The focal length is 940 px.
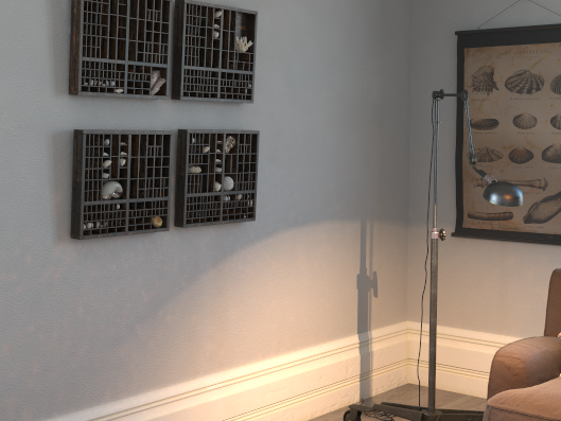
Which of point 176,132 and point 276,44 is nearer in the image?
point 176,132

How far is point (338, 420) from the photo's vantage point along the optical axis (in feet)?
15.6

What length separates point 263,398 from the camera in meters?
4.46

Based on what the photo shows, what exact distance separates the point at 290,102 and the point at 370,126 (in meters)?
0.72

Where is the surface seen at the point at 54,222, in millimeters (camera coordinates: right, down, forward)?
(-844, 43, 3505)

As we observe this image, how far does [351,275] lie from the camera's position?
16.6 ft

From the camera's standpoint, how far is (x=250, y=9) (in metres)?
4.29

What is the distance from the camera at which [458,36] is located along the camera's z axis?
16.9 ft

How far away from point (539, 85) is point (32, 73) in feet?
8.85

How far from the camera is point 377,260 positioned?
5.24m

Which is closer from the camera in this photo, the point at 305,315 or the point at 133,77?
the point at 133,77

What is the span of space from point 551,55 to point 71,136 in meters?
2.59

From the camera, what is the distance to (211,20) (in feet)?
13.1

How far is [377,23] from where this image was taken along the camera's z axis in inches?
201

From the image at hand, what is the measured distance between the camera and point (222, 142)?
410cm

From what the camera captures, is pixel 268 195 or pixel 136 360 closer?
pixel 136 360

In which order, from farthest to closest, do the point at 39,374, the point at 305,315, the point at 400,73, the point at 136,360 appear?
the point at 400,73
the point at 305,315
the point at 136,360
the point at 39,374

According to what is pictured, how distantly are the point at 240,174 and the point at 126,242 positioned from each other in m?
0.67

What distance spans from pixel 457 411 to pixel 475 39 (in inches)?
79.5

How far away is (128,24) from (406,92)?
219 centimetres

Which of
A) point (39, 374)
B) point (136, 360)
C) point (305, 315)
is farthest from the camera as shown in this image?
point (305, 315)

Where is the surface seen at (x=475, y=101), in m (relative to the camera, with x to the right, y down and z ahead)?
(1.06, -0.59, 5.12)

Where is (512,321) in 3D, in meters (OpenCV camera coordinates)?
(1.25, 0.60, 5.10)
